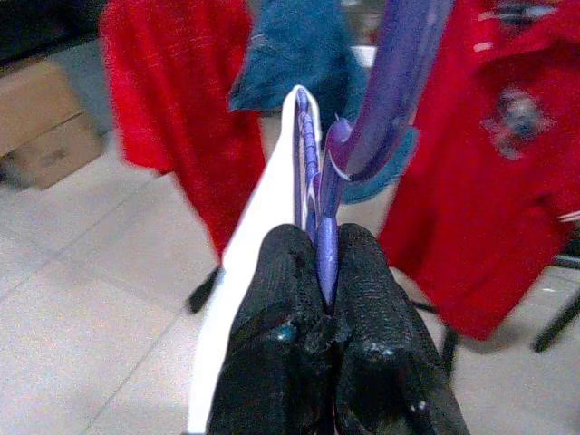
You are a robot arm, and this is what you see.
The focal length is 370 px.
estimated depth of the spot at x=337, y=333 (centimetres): 6.1
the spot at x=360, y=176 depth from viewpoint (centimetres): 6.3
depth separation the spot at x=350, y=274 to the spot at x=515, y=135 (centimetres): 42.0
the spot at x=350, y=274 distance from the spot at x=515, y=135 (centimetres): 52.6
